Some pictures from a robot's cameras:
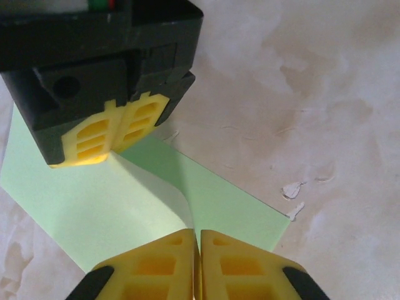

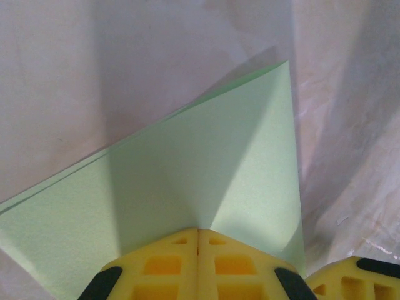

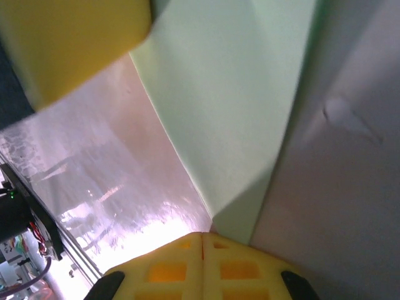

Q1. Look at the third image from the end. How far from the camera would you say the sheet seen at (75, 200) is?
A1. 16.4 centimeters

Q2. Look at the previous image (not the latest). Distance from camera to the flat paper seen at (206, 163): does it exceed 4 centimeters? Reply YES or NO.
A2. YES

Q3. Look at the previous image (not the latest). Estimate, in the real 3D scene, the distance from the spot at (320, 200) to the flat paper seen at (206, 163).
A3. 9.2 centimeters

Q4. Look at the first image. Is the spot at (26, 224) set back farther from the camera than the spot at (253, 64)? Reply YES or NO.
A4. YES

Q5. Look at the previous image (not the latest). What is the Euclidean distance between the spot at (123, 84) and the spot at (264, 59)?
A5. 5.0 centimeters

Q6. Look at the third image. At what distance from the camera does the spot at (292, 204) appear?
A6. 6.2 centimeters

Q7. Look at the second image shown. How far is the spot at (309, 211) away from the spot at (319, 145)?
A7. 3.9 centimeters

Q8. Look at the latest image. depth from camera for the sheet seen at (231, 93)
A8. 6.3 centimeters

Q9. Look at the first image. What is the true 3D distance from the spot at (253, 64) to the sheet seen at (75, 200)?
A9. 14.0 centimeters

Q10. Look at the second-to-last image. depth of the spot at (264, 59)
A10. 8.5 centimeters

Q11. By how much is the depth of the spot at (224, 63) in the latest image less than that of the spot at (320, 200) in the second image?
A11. 8.0 centimeters

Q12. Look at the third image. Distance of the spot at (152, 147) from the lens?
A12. 9.6 centimeters

